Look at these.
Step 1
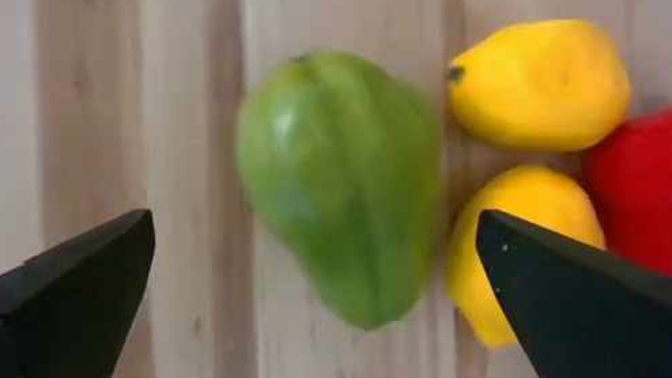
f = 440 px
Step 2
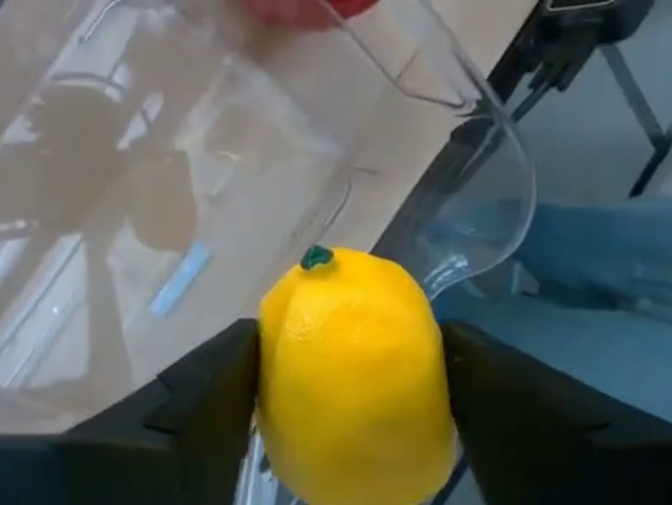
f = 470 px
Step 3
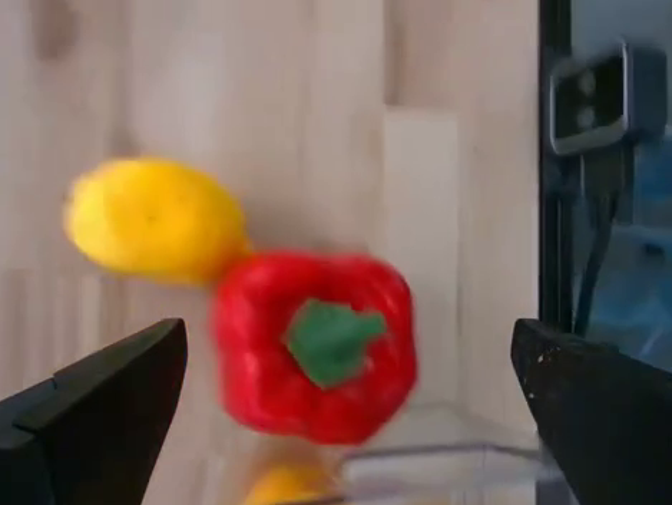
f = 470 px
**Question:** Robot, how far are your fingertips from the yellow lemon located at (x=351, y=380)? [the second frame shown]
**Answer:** 23 mm

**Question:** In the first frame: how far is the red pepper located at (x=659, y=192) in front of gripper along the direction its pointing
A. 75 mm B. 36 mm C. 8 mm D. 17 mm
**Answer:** B

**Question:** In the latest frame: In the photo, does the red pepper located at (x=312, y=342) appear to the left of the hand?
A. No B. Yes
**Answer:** B

